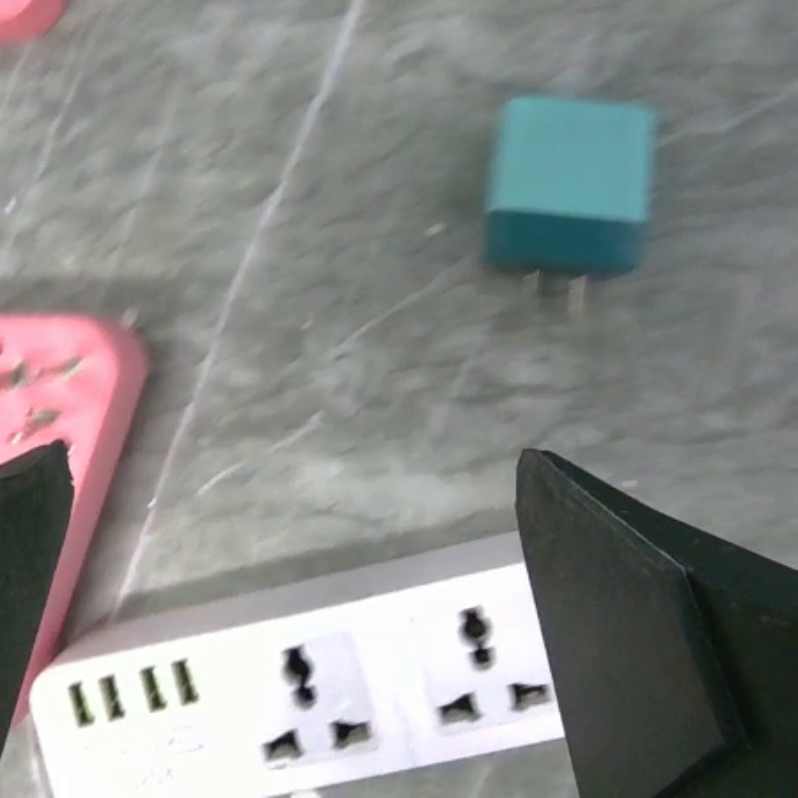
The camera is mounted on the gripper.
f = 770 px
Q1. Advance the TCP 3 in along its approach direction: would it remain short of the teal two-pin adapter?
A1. yes

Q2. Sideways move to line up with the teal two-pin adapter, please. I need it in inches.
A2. 2.8 right

